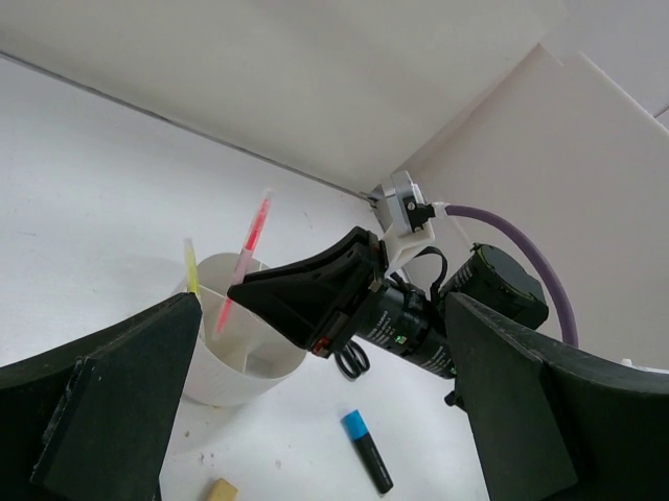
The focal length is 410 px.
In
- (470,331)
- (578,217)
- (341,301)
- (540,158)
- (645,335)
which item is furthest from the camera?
(540,158)

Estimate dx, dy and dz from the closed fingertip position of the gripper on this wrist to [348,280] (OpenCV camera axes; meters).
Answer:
(0.014, 0.002, 0.163)

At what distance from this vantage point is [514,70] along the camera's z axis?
34.88 inches

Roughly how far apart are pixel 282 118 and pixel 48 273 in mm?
480

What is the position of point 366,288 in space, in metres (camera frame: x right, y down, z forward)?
(0.022, 0.025, 0.315)

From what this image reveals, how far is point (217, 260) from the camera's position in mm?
437

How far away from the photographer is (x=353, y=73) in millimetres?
720

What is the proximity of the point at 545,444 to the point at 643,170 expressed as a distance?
0.818m

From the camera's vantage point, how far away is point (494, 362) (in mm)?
104

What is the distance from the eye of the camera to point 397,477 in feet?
1.801

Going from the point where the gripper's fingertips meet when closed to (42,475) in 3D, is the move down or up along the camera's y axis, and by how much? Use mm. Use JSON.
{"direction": "down", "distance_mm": 23}

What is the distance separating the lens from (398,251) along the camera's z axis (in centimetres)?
30.9

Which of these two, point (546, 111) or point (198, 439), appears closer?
point (198, 439)

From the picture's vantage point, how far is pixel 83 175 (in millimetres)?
484

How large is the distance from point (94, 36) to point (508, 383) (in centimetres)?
64.8

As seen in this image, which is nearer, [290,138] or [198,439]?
[198,439]

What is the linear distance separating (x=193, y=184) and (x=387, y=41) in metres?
0.401

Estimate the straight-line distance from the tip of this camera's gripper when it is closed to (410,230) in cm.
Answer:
16.9

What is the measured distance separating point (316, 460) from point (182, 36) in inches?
23.19

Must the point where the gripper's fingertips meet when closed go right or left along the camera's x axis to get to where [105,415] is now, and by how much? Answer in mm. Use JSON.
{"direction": "left", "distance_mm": 46}

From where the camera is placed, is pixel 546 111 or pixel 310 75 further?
pixel 546 111

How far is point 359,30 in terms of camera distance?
65.4 cm

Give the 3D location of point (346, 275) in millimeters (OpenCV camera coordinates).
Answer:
(7, 14, 312)

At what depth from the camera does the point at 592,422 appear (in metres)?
0.064

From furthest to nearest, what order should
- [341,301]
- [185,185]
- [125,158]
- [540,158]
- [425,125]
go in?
[425,125] > [540,158] > [185,185] > [125,158] > [341,301]

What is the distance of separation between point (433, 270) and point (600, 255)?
1.132 ft

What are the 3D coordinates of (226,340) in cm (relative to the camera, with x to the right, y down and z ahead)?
(-10.8, 8.2, 39.6)
